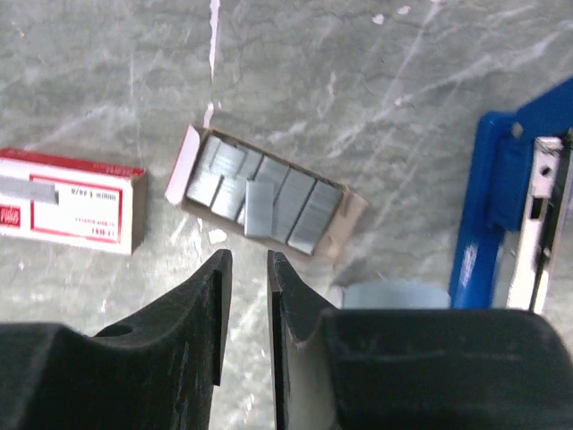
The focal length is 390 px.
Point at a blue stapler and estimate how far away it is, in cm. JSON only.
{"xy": [532, 139], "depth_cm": 14.5}
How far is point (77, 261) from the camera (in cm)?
20.1
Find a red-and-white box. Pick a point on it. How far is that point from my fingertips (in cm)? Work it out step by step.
Where the fingertips would meet: pixel (249, 262), depth ≈ 14.9 cm
Red-and-white box: pixel (60, 199), depth ≈ 17.5 cm
Forward = object depth − fingertip depth = 17.5 − 14.9 = 2.6 cm
Right of the fingertips ≈ -8.7 cm
Down from the fingertips ≈ -2.5 cm
Total distance = √(forward² + right² + down²) = √(2.6² + (-8.7)² + (-2.5)²) = 9.4 cm
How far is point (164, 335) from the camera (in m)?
0.07
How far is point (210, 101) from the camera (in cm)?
17.6
